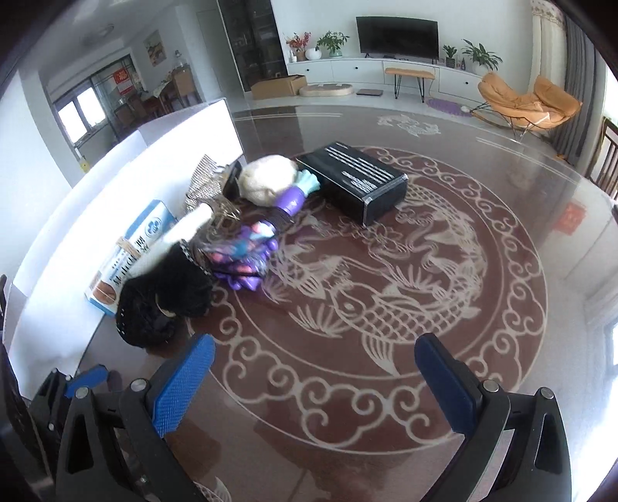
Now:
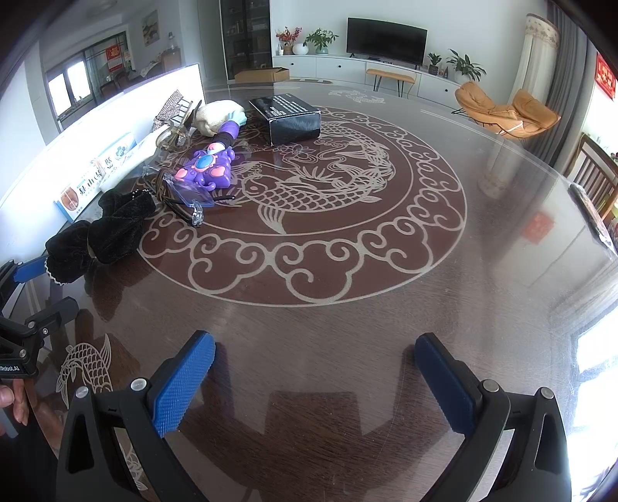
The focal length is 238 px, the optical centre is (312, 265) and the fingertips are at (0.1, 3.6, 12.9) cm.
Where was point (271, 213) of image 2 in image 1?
[379, 347]
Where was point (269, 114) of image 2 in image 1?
[355, 188]
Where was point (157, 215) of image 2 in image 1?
[232, 340]
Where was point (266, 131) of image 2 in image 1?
[342, 205]
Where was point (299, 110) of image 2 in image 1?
[383, 177]
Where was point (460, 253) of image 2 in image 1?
[541, 360]
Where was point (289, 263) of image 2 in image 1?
[407, 410]
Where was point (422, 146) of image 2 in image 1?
[499, 206]
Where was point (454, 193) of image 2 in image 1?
[537, 278]
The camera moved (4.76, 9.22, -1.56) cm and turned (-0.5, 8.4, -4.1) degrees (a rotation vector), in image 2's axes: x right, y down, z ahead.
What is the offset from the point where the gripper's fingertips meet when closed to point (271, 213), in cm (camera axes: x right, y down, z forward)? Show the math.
Match in image 1: (379, 347)
Lens distortion: small
Without the rotation = (379, 347) rotated by (0.5, -8.4, 4.1) degrees = (337, 346)
Shift in y = 346 − 213 = 133 px
Pixels from centre = 346 − 265 = 81 px
Depth = (focal length × move down − pixels from centre × move ahead) / shift = (238 × 9.22 − 81 × (-1.56)) / 133 = (2194.36 − (-126.36)) / 133 = 2320.72 / 133 = 17.4 cm
Right of the camera = (x − centre x) × depth / focal length = (271 − 312) × 17.4 / 238 = -3.0 cm
Down from the camera = (y − centre y) × depth / focal length = (213 − 265) × 17.4 / 238 = -3.8 cm
Offset = (right, down, depth) − fingertips = (-3.0, -3.8, 17.4) − (0.1, 3.6, 12.9) = (-3.1, -7.4, 4.5) cm
Between the fingers? no
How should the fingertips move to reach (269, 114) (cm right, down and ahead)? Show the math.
Match in image 1: (355, 188)
Lens distortion: too large to triangulate
Estimated depth ≈ 20.8 cm
Right of the camera ≈ -4.5 cm
Down from the camera ≈ -15.7 cm
Offset = (right, down, depth) − fingertips = (-4.5, -15.7, 20.8) − (0.1, 3.6, 12.9) = (-4.6, -19.3, 7.9) cm
Between the fingers? no
